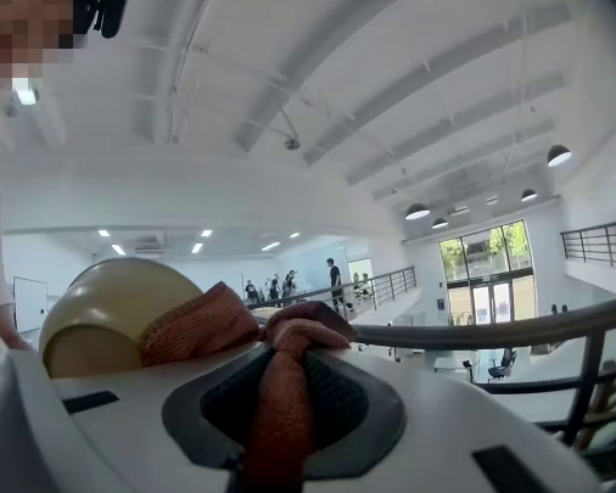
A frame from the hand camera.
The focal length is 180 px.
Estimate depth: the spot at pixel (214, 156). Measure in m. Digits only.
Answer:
2.61
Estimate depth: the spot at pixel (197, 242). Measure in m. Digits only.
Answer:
5.53
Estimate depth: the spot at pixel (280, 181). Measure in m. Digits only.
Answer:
3.47
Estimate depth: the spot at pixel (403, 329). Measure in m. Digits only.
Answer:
0.65
